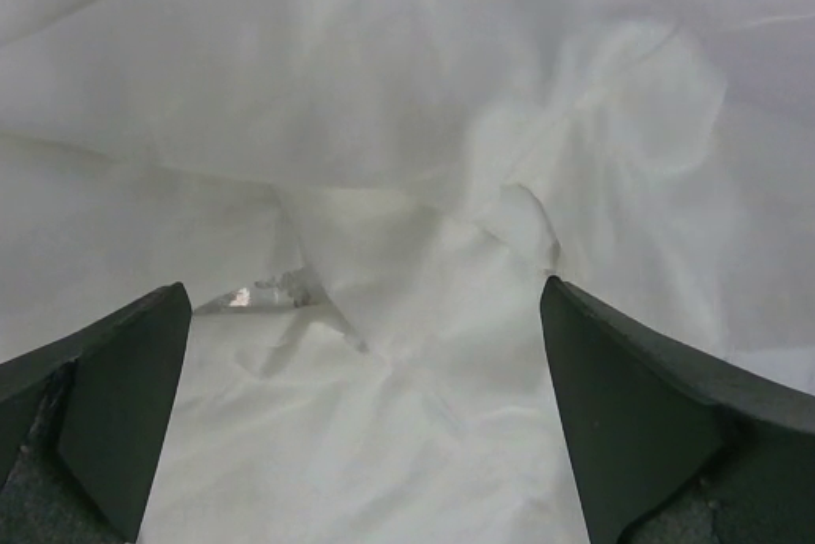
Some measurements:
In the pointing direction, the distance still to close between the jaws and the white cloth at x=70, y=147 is 4.9 cm.
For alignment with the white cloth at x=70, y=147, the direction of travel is left.
